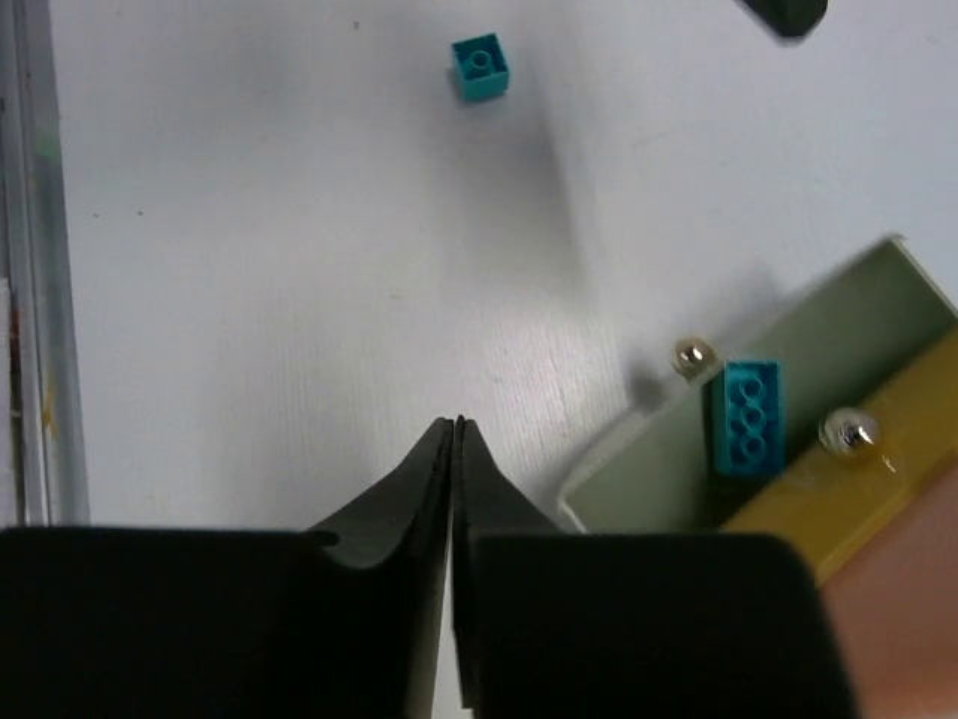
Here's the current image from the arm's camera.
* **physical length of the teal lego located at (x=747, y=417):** 5.7 cm.
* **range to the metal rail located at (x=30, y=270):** 37.4 cm.
